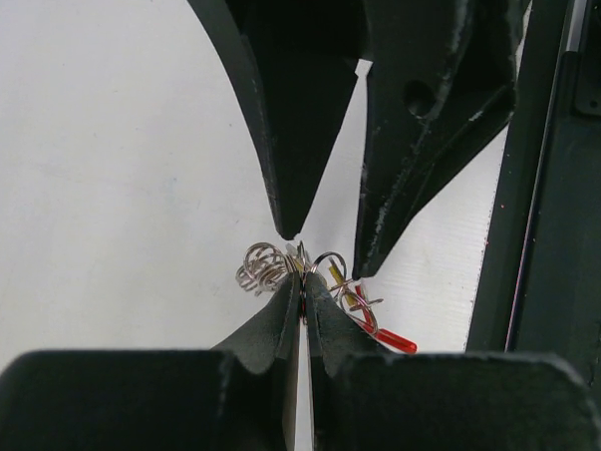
Compared with pixel [121, 275], is pixel [505, 114] closer to the camera?
[A] Yes
[B] No
Answer:
A
I want to know how far pixel [212, 16] is from the camera.
[A] 113 mm
[B] 54 mm
Answer:
A
Pixel [510, 208] — depth?
[A] 347 mm
[B] 578 mm
[C] 961 mm
[D] 209 mm
Answer:
A
For this image, is the camera closer to pixel [37, 81] or not, when compared with pixel [250, 34]?
[A] Yes
[B] No
Answer:
B
I want to know how far pixel [306, 229] is from the camera.
[A] 2649 mm
[B] 366 mm
[C] 708 mm
[D] 1369 mm
Answer:
B
